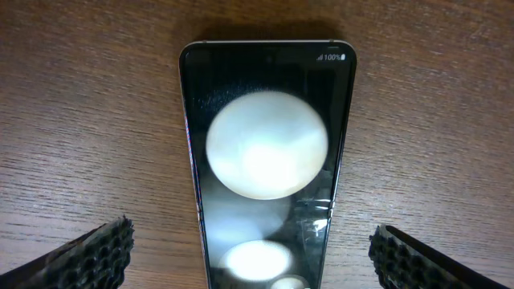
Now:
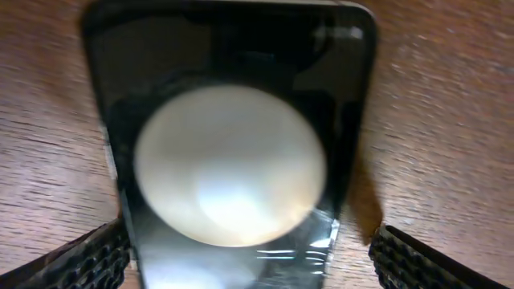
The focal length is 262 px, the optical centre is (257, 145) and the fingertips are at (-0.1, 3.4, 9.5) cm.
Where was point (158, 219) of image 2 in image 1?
[217, 181]
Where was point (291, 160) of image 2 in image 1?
[307, 136]
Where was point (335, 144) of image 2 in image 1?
[334, 125]
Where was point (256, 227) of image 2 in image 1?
[285, 182]
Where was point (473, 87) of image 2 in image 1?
[421, 85]
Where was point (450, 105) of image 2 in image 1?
[407, 97]
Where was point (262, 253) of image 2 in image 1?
[286, 204]
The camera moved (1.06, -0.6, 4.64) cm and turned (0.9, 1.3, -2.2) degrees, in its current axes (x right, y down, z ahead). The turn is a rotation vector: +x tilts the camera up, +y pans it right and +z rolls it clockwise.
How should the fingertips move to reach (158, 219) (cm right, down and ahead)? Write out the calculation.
Same point in image 1: (217, 181)
Lens distortion: small
Without the rotation = (217, 181) rotated by (-0.9, -1.3, 2.2) degrees = (209, 184)
Shift in x = 209 − 158 = 51 px
Pixels from centre = 209 − 257 = -48 px
Depth = (focal length × move right − pixels from centre × move ahead) ÷ shift = (262 × 1.06 − (-48) × 4.64) ÷ 51 = (277.72 − (-222.72)) ÷ 51 = 500.44 ÷ 51 = 9.8 cm
Right of the camera = (x − centre x) × depth ÷ focal length = (158 − 257) × 9.8 ÷ 262 = -3.7 cm
Down from the camera = (y − centre y) × depth ÷ focal length = (219 − 145) × 9.8 ÷ 262 = 2.8 cm
From the fingertips = (right, down, depth) − fingertips = (-3.7, 2.8, 9.8) − (-0.1, 3.4, 9.5) = (-3.6, -0.6, 0.3) cm
Is that point where the fingertips would close? maybe
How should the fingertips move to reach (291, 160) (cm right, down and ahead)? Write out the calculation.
Same point in image 1: (307, 136)
Lens distortion: small
Without the rotation = (307, 136) rotated by (-0.9, -1.3, 2.2) degrees = (301, 142)
Shift in y = 142 − 160 = -18 px
Pixels from centre = 142 − 145 = -3 px
Depth = (focal length × move down − pixels from centre × move ahead) ÷ shift = (262 × (-0.6) − (-3) × 4.64) ÷ (-18) = (-157.2 − (-13.92)) ÷ (-18) = -143.28 ÷ (-18) = 8.0 cm
Right of the camera = (x − centre x) × depth ÷ focal length = (291 − 257) × 8.0 ÷ 262 = 1.0 cm
Down from the camera = (y − centre y) × depth ÷ focal length = (160 − 145) × 8.0 ÷ 262 = 0.5 cm
From the fingertips = (right, down, depth) − fingertips = (1.0, 0.5, 8.0) − (-0.1, 3.4, 9.5) = (1.1, -2.9, -1.5) cm
Is that point where the fingertips would close? no
